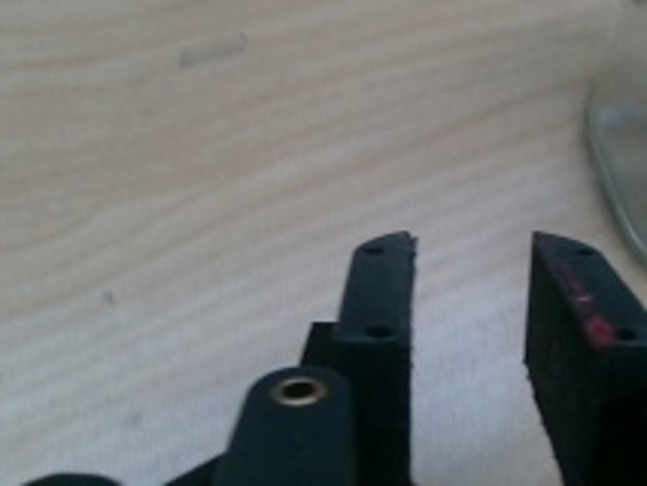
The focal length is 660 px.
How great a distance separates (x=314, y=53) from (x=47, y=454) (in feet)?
0.447

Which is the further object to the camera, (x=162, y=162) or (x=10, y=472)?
(x=162, y=162)

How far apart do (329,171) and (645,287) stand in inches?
3.34

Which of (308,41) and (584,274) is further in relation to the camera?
(308,41)

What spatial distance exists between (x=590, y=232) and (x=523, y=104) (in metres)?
0.051

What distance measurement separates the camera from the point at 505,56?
0.685 feet

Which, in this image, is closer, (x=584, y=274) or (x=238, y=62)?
(x=584, y=274)

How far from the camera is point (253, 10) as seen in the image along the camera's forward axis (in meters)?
0.225

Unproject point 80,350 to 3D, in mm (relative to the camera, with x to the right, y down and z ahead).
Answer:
(-50, 22, 144)

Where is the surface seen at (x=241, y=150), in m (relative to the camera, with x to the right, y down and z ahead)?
(-0.021, -0.025, 0.182)

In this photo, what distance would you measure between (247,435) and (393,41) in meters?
0.174

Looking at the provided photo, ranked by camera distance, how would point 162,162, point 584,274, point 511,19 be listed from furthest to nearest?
point 511,19 → point 162,162 → point 584,274

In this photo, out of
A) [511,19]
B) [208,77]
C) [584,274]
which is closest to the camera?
[584,274]

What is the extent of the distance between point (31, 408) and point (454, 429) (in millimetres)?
83

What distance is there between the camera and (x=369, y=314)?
0.081 meters

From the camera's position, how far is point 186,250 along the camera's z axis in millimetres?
160

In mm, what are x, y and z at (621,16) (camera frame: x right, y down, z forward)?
(106, -81, 223)

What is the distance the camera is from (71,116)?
191 millimetres

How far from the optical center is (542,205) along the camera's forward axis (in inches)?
6.58

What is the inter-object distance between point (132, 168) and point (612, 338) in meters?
0.137

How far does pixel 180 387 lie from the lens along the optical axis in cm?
13.7

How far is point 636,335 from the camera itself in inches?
2.84

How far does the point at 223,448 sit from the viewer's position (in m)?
0.129
